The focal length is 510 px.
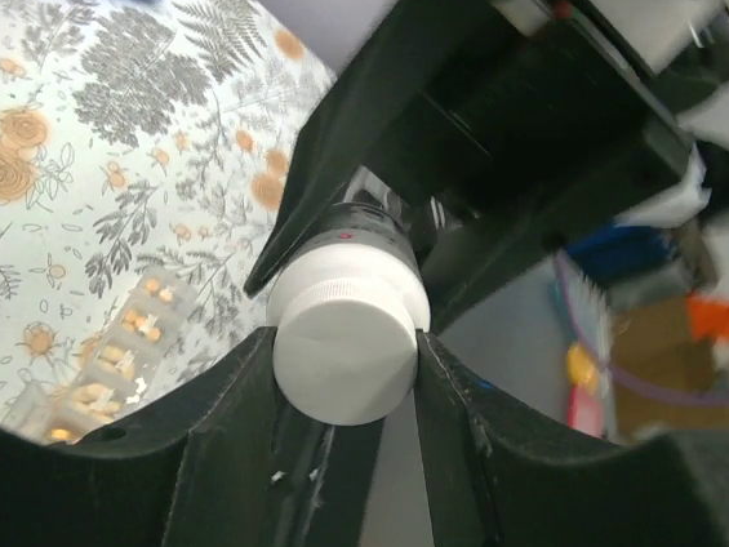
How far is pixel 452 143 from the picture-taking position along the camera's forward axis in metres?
0.184

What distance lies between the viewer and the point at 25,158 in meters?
0.340

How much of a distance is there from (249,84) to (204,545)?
0.513 m

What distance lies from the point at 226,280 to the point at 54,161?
15.0 cm

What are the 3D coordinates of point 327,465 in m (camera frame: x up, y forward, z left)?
(-0.158, 0.414, 0.031)

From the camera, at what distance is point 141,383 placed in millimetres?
321

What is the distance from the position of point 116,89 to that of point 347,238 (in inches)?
13.80

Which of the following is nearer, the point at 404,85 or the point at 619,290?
the point at 404,85

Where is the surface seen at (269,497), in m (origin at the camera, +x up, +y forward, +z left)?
(-0.167, 0.373, 0.071)

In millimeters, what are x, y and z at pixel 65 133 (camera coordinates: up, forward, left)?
(103, 366, 221)

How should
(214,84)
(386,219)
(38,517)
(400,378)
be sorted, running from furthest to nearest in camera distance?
(214,84), (386,219), (400,378), (38,517)

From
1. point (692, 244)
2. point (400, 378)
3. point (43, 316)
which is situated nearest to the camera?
point (400, 378)

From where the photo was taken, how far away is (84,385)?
299mm

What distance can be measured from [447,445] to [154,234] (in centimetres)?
34.3

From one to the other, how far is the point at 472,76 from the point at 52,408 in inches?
11.59

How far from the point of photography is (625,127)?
0.502ft

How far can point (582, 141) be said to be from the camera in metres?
0.161

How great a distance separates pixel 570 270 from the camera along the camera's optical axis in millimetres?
903

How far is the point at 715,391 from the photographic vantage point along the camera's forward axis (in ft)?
5.801

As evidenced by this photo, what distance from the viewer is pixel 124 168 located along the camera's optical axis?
0.388 m

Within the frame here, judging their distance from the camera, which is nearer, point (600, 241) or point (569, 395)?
point (569, 395)

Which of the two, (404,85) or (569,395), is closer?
(404,85)

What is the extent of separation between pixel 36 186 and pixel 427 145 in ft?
0.950
